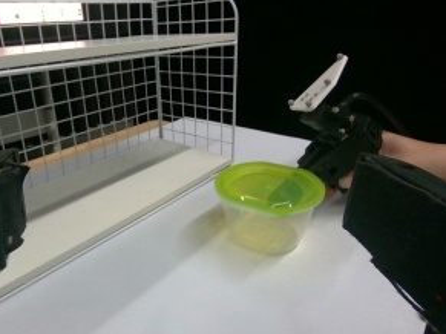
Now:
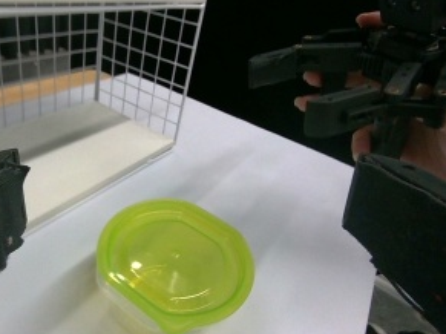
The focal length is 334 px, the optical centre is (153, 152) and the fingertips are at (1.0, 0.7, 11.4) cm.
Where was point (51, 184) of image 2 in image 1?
[130, 198]
